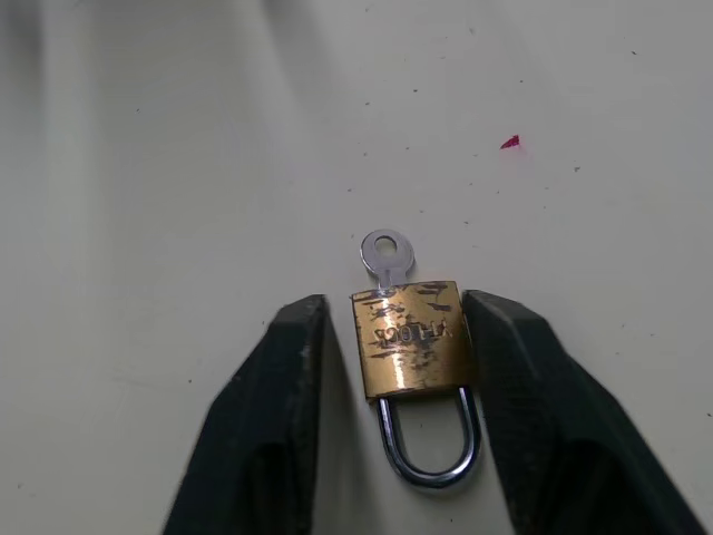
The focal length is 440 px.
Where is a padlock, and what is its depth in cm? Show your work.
Location: (412, 331)
Endpoints: (399, 234), (435, 487)
Size in the image = √((435 - 399)² + (487 - 234)²) = 256 px
Physical size ≈ 5.7 cm
Depth = focal length × physical size / size in the image = 440 × 5.7 / 256 = 9.8 cm
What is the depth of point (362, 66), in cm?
13.5
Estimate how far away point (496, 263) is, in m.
0.11
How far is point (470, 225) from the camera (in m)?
0.11
